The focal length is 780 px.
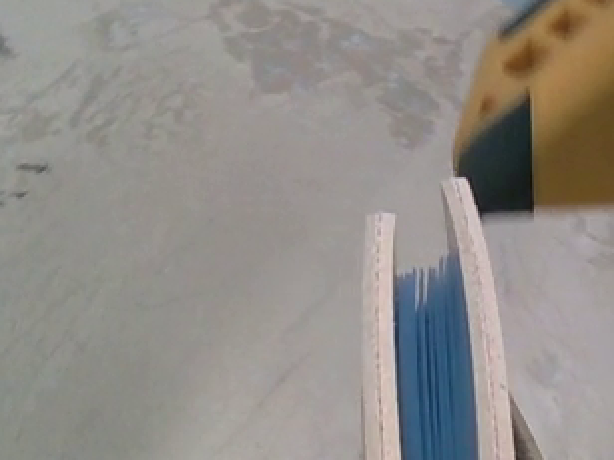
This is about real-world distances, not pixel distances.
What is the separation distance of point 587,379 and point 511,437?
1.116 ft

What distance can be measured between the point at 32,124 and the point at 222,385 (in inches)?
5.88

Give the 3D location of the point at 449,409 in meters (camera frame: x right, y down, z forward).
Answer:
(0.015, 0.019, 0.079)

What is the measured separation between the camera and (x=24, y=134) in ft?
1.200

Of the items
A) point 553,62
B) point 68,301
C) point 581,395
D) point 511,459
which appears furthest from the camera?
point 581,395

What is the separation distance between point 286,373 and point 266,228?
3.04 inches

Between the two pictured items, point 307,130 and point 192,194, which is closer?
point 192,194

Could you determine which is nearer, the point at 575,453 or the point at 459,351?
the point at 459,351

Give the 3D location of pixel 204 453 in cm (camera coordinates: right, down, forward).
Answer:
(-3.8, 8.5, 29.9)

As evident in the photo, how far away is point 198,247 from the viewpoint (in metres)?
0.358

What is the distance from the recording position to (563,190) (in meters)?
0.163

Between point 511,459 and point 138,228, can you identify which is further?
point 138,228

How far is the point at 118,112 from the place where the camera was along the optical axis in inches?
15.46

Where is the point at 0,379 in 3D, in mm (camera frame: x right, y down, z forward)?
(-108, 54, 295)

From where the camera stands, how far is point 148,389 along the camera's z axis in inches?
12.17

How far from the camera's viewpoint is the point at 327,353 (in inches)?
13.58

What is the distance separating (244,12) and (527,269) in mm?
224

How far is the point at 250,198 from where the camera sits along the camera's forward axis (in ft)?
1.268

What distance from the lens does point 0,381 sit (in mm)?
294

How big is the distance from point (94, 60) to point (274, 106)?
0.091 meters

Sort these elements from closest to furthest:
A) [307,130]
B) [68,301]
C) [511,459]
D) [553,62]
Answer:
1. [511,459]
2. [553,62]
3. [68,301]
4. [307,130]

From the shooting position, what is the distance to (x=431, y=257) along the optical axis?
0.401 metres

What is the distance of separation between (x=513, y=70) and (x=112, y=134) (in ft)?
0.847
